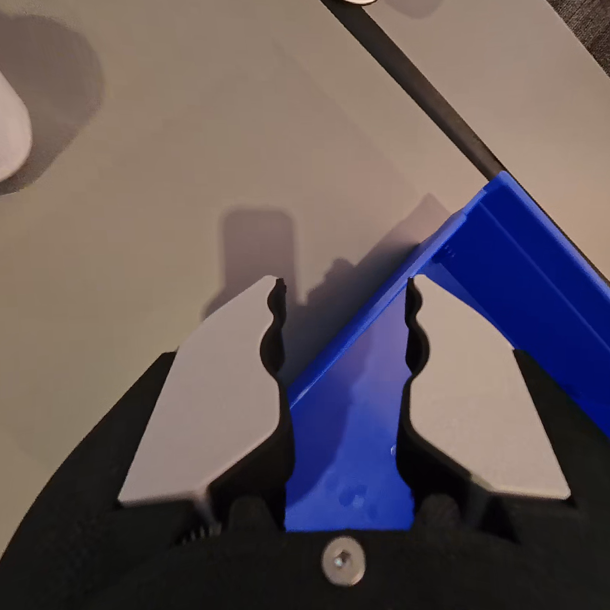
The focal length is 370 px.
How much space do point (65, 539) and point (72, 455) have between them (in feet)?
0.05

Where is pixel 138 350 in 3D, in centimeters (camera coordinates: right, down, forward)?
(-10.4, 2.9, 25.6)

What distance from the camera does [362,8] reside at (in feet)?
0.95

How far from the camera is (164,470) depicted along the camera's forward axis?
0.07 meters

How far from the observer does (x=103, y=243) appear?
0.843ft

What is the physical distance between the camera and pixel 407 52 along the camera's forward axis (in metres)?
0.29

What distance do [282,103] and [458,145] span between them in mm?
147

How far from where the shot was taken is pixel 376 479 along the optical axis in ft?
0.89

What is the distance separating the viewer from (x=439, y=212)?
0.29 meters

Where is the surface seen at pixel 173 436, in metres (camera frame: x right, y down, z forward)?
(-0.024, 0.025, 0.076)

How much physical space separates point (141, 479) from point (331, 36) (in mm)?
327

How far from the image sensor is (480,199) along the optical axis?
19.7 centimetres

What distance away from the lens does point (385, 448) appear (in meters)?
0.27

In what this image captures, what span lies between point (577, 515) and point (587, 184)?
36.9cm

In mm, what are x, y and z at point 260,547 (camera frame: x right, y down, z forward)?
(-6, 33, 53)

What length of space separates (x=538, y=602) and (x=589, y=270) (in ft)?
0.68

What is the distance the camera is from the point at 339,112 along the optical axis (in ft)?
0.93
